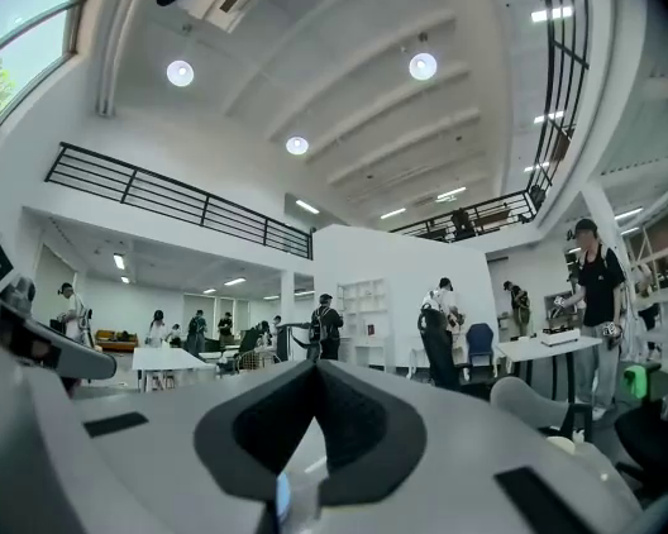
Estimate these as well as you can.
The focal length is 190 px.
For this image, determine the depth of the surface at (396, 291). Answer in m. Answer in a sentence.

Relative to the camera, the surface at (396, 291) sits at a depth of 3.727 meters.

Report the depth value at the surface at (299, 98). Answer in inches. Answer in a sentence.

The camera sees the surface at (299, 98) at a depth of 144.2 inches.

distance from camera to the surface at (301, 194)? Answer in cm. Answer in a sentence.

The estimated depth of the surface at (301, 194) from the camera is 561.2 centimeters.

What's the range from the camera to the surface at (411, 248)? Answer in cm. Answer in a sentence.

The distance from the camera to the surface at (411, 248) is 371.1 centimeters.

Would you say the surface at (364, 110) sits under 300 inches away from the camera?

Yep

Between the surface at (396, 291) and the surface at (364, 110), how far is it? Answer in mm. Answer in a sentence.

Measured in 3D, the distance from the surface at (364, 110) to the surface at (396, 291) is 4612 millimeters.

